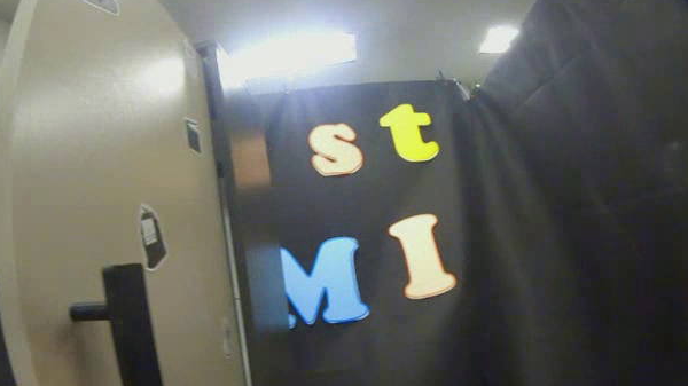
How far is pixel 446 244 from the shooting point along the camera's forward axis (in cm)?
93.9

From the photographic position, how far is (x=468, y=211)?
99.8 centimetres

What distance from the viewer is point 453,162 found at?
3.418 feet

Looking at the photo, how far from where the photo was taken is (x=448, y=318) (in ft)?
2.761

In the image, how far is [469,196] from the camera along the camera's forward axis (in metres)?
1.018

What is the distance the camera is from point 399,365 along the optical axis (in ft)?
2.511

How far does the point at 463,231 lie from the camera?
96.6cm

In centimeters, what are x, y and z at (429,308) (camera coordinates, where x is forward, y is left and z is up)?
(83.2, -21.8, -29.9)

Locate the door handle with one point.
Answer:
(134, 376)

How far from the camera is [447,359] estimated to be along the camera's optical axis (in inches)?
31.99

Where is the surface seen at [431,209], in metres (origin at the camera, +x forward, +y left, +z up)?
(0.971, -0.237, -0.040)
